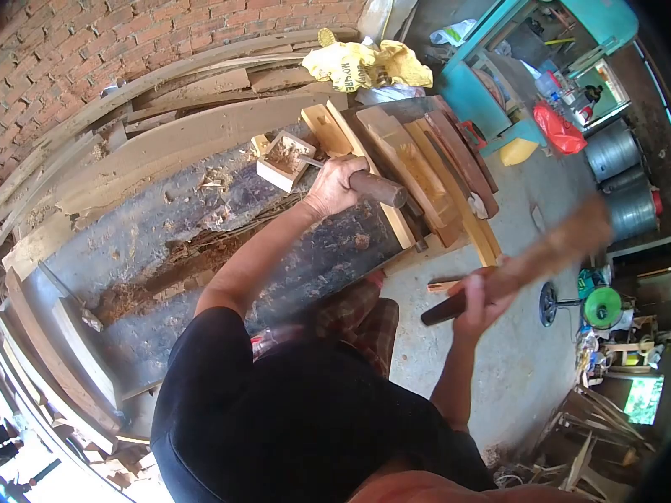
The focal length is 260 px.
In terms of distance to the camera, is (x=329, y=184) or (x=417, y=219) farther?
(x=417, y=219)

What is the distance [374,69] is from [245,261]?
121.0 centimetres

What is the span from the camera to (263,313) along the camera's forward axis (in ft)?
1.59

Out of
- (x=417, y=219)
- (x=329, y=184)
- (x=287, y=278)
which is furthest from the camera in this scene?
(x=417, y=219)

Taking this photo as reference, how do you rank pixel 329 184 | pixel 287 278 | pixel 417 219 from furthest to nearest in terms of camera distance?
pixel 417 219 → pixel 287 278 → pixel 329 184

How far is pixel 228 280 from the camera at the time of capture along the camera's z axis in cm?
32.9

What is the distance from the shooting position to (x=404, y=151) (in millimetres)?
602

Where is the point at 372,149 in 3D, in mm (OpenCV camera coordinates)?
(93, -251, 596)

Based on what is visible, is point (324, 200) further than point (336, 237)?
No

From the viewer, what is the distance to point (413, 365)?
4.162 ft

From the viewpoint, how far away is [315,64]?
41.07 inches

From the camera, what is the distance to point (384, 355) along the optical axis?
2.047ft

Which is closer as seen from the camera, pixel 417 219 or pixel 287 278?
pixel 287 278

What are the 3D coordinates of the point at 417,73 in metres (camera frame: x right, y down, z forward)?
(0.488, -1.016, 1.168)

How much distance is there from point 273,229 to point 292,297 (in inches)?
7.10

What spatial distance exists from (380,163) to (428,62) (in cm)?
179.1

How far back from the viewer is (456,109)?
130.1 cm

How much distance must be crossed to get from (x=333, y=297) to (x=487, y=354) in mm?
1430

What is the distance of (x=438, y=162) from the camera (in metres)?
0.65

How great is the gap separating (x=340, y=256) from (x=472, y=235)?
39.5cm

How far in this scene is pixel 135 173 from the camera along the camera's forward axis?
0.66 m

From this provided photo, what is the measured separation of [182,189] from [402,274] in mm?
1097

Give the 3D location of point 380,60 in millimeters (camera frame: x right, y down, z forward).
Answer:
(244, -948, 1020)
